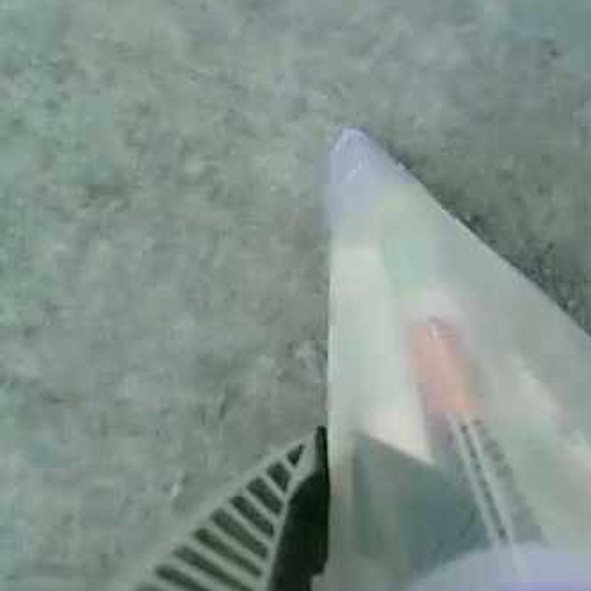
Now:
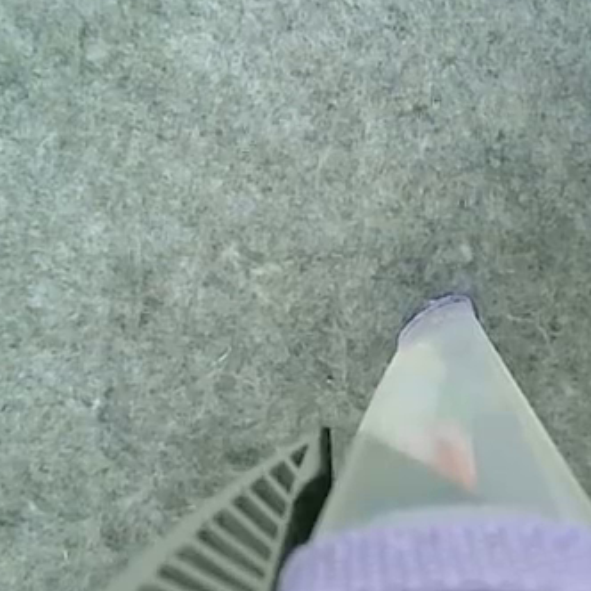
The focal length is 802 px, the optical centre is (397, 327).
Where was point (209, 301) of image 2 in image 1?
[292, 401]
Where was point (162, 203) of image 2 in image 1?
[255, 310]
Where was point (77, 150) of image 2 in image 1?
[181, 261]
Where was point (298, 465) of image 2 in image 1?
on the gripper
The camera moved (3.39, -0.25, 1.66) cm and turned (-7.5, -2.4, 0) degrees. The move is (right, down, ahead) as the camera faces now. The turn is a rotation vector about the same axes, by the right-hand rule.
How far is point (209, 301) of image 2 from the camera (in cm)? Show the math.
Same point in image 1: (292, 401)
Lens distortion: small
Without the rotation = (292, 401) rotated by (7.5, 2.4, 0) degrees = (326, 296)
Parallax in x = 326 − 209 = 117 px
Pixels from centre = 326 − 397 = -71 px
Depth = (focal length × move right − pixels from centre × move ahead) ÷ parallax = (802 × 3.39 − (-71) × 1.66) ÷ 117 = (2718.78 − (-117.86)) ÷ 117 = 2836.64 ÷ 117 = 24.2 cm
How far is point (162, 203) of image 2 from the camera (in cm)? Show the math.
Same point in image 1: (255, 310)
Lens distortion: small
Without the rotation = (255, 310) rotated by (7.5, 2.4, 0) degrees = (288, 205)
Parallax in x = 288 − 162 = 126 px
Pixels from centre = 288 − 397 = -109 px
Depth = (focal length × move right − pixels from centre × move ahead) ÷ parallax = (802 × 3.39 − (-109) × 1.66) ÷ 126 = (2718.78 − (-180.94)) ÷ 126 = 2899.72 ÷ 126 = 23.0 cm
